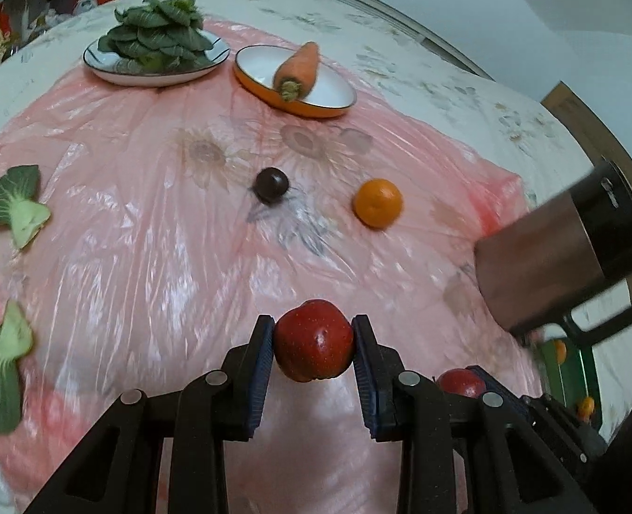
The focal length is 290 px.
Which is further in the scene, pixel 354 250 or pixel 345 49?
pixel 345 49

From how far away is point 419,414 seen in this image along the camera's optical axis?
6.3 cm

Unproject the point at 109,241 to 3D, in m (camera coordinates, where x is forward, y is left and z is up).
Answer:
(0.143, 0.126, 0.009)

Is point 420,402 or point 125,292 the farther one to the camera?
point 125,292

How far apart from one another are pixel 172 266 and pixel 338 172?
0.597 ft

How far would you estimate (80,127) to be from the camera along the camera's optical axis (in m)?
0.16

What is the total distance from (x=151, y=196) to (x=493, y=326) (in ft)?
1.20

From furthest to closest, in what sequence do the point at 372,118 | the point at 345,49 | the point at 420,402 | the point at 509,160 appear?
1. the point at 509,160
2. the point at 345,49
3. the point at 372,118
4. the point at 420,402

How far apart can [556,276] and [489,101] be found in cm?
95.2

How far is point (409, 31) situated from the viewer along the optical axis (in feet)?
4.39

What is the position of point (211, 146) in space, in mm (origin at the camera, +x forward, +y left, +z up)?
(215, 87, 92)

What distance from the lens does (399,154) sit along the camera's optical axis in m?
0.34

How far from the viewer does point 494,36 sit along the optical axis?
47.59 inches

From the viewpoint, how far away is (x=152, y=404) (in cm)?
6.8

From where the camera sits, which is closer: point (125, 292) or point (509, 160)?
point (125, 292)

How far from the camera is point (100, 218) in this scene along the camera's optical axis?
0.475ft

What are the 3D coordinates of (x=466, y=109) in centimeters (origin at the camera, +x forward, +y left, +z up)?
(71.3, -46.8, 44.7)

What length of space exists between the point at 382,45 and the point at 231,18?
1.718 feet

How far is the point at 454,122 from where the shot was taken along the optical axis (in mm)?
563

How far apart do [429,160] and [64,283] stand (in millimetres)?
427

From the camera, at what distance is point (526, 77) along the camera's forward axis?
1390 mm

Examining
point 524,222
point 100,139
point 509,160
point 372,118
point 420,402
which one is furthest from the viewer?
point 509,160

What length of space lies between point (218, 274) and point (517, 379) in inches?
13.17
